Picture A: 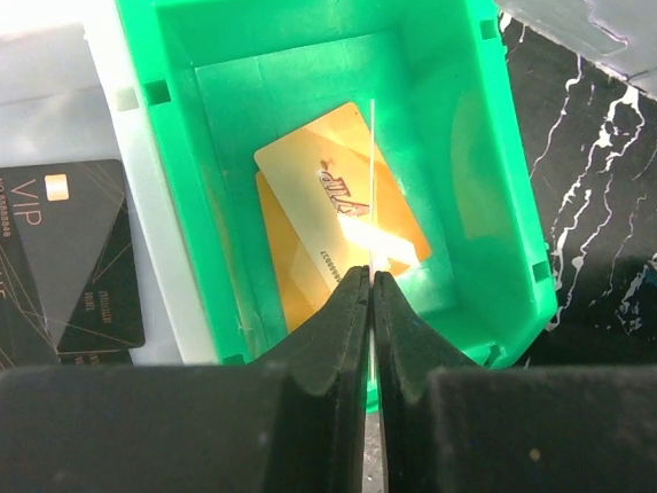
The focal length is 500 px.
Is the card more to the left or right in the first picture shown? Left.
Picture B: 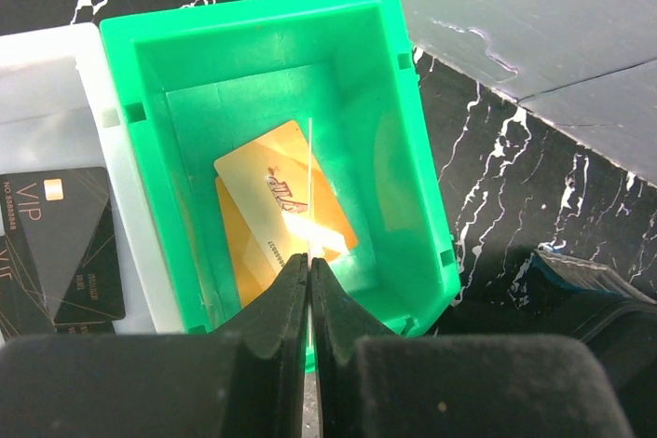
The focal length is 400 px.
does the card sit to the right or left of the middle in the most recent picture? Left.
